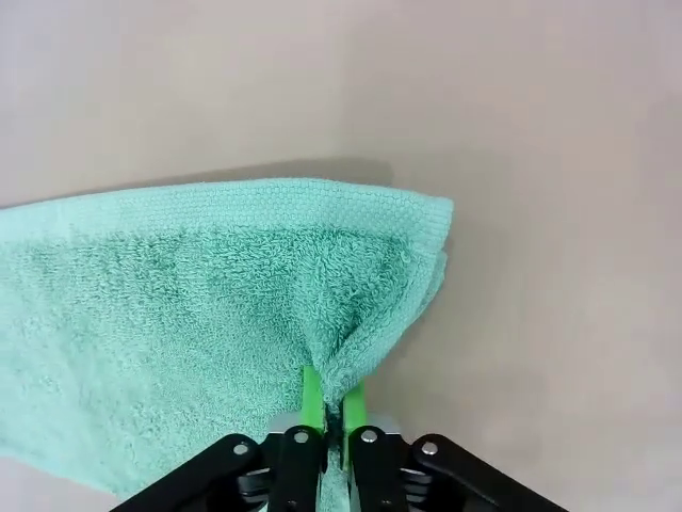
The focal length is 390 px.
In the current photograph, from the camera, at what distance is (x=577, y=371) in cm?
15.4

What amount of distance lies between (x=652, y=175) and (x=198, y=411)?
214mm

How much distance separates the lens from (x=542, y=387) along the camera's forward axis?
0.517ft

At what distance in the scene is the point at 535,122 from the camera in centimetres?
12.1

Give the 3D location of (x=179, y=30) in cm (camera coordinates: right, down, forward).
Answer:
(-6.2, -8.8, 11.8)

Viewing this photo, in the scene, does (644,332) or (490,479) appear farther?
(644,332)

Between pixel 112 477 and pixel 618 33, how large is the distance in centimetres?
32.2

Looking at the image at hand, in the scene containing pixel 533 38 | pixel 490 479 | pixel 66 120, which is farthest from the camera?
pixel 66 120

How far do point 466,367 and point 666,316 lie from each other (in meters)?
0.110

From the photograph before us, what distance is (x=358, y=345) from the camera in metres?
0.122

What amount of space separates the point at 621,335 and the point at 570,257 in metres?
0.055

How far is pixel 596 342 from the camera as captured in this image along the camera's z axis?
0.148 m

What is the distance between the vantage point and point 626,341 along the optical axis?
147 millimetres

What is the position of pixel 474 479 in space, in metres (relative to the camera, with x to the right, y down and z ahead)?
(0.031, 0.050, 0.077)

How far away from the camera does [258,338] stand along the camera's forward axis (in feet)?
0.436

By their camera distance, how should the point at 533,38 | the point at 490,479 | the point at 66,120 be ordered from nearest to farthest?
1. the point at 490,479
2. the point at 533,38
3. the point at 66,120

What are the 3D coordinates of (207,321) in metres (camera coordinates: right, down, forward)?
(-0.049, 0.020, 0.133)

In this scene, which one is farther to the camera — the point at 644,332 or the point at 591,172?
the point at 644,332

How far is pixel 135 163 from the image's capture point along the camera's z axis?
0.445 ft

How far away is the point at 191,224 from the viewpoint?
12.3 centimetres

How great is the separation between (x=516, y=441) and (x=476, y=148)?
144mm

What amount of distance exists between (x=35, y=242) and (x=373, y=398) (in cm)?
16.6

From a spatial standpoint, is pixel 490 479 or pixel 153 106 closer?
pixel 490 479
